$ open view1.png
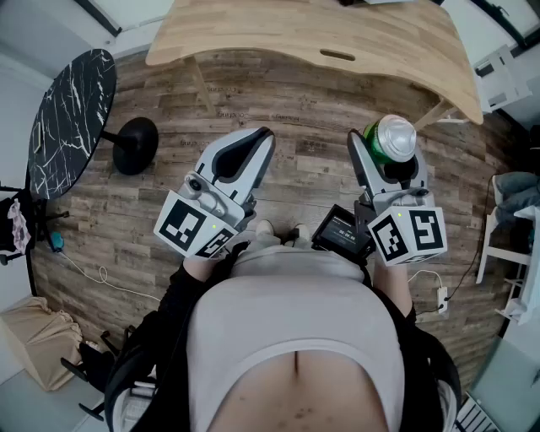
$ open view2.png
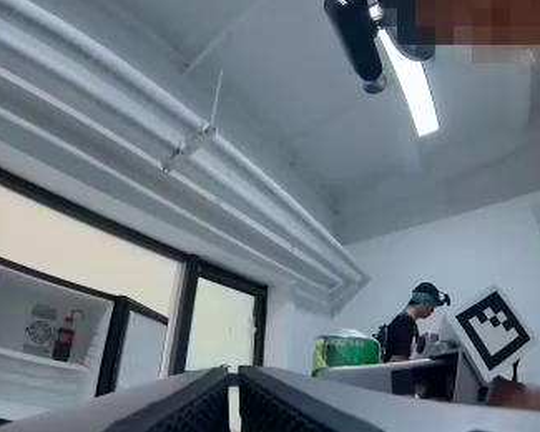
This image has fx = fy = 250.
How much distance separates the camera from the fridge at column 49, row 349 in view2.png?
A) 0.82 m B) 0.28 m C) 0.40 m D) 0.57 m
D)

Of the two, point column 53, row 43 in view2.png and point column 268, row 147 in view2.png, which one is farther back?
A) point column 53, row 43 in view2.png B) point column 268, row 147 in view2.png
B)

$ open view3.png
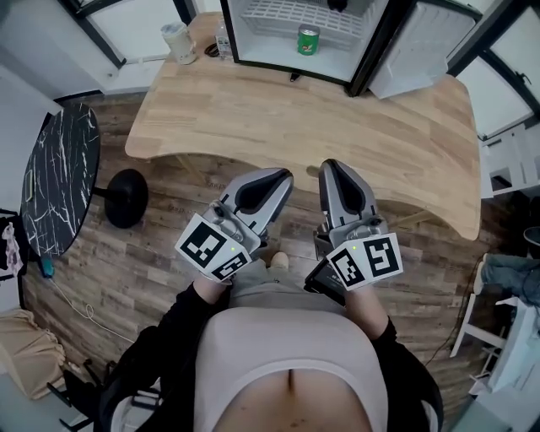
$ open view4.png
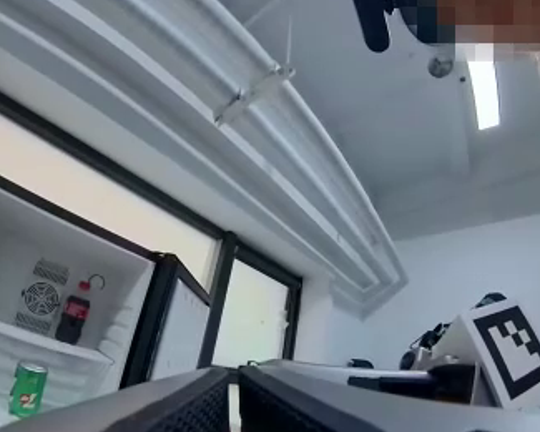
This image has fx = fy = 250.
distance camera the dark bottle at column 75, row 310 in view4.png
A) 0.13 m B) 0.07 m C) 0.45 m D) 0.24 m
C)

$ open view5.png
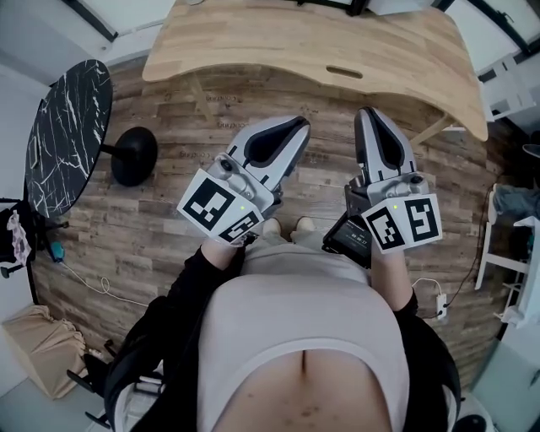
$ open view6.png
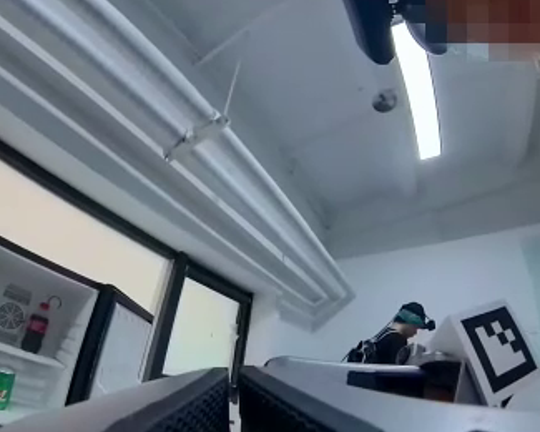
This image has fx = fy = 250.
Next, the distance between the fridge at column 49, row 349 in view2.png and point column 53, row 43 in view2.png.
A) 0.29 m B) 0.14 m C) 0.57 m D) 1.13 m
D)

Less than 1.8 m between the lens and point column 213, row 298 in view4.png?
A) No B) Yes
B)

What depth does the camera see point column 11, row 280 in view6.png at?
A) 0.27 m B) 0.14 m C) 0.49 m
C)

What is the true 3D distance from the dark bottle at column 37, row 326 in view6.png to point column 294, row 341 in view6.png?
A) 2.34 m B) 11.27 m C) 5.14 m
A)

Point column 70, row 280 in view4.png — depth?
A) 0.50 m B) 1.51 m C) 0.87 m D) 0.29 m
A)

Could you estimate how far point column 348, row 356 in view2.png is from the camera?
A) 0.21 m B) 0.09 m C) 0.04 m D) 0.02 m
A)

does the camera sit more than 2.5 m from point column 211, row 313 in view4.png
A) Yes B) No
B)

